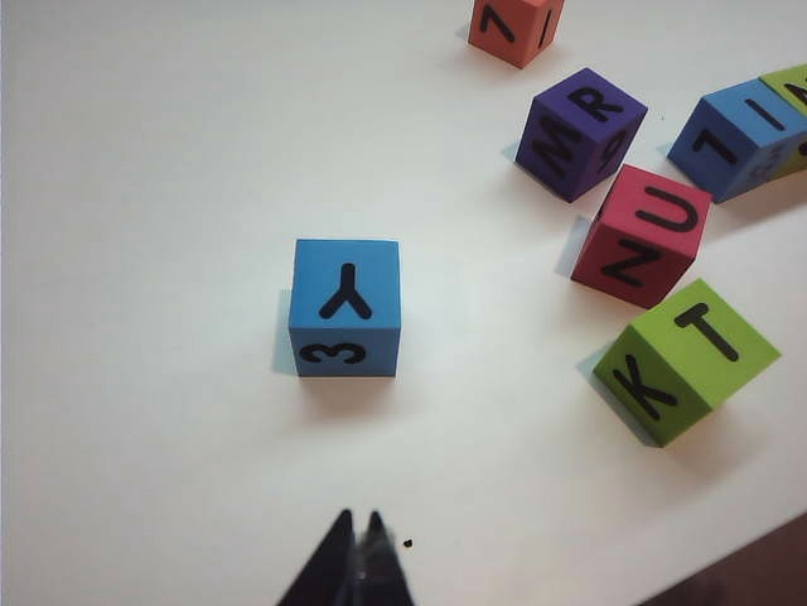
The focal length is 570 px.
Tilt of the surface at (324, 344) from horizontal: 90°
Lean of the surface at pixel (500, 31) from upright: 2°
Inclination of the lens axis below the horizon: 57°
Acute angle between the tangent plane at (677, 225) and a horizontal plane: 1°
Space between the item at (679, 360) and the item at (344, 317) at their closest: 10.4 cm
